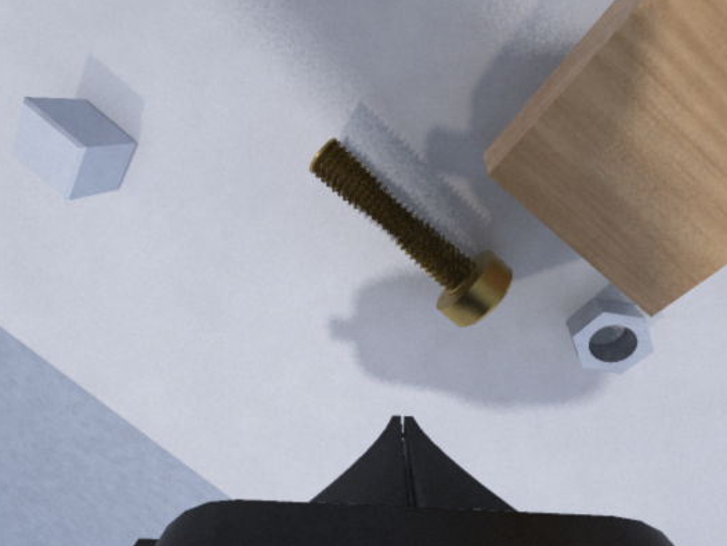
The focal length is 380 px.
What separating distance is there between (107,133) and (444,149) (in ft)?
0.460

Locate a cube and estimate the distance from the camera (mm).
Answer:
(71, 147), 156 mm

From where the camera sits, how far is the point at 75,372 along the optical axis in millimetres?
254

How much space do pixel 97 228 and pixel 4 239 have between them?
0.066 m

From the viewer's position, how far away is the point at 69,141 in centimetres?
15.5

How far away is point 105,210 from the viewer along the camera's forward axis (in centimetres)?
19.8

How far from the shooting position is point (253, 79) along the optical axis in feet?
0.510

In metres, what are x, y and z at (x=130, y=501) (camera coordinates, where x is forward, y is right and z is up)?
(1.858, -1.125, -1.115)

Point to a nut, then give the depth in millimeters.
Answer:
(615,350), 149 millimeters

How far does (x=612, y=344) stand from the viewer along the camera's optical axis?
0.502 ft

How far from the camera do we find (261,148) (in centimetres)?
16.5

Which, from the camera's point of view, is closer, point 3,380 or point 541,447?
point 541,447

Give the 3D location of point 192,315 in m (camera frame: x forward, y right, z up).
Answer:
(0.209, -0.091, -0.024)

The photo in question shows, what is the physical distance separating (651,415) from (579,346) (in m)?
0.059

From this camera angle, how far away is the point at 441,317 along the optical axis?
6.75 inches

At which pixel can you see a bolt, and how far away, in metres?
(418, 239), 0.139 metres

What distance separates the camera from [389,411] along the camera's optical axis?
0.200 m

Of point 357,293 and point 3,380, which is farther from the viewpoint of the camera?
point 3,380

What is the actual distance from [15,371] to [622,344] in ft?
7.282

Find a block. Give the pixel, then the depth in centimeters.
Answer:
[675,129], 7.9 centimeters
